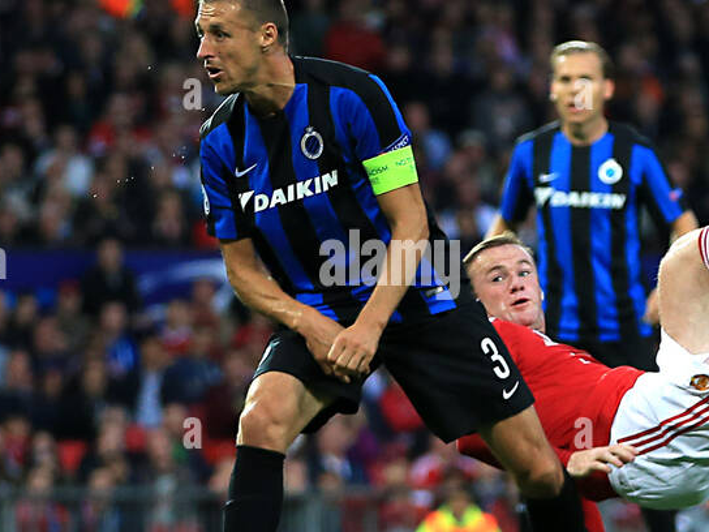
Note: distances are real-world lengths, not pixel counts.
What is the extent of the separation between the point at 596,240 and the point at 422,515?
723 centimetres

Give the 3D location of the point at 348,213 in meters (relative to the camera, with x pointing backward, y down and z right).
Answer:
(-7.36, -0.18, -0.02)

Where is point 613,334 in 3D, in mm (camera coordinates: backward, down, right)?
(-11232, 356, 1347)

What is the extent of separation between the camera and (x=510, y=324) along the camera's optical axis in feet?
26.6

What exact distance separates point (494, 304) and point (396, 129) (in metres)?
1.17

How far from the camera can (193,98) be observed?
18.3 m

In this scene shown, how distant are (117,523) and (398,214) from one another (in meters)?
10.7

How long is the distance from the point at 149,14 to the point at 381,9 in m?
2.56

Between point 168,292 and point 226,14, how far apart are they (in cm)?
1129

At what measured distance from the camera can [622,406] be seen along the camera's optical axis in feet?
24.3

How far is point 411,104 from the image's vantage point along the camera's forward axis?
2130 cm

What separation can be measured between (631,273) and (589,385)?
3.44m

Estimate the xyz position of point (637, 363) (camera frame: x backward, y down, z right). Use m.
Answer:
(-11.26, 0.51, 1.48)

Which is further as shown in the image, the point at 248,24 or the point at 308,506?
the point at 308,506

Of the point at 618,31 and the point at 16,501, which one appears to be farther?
the point at 618,31

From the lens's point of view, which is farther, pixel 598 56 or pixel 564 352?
pixel 598 56

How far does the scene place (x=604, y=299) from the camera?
1117 centimetres

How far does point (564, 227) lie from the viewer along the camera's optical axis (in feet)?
36.7

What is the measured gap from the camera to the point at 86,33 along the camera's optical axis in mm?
20549

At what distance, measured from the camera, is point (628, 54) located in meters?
22.7

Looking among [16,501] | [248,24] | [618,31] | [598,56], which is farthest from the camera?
[618,31]

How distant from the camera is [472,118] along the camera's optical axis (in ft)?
70.4

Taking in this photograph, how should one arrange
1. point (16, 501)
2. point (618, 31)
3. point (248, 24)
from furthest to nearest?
1. point (618, 31)
2. point (16, 501)
3. point (248, 24)
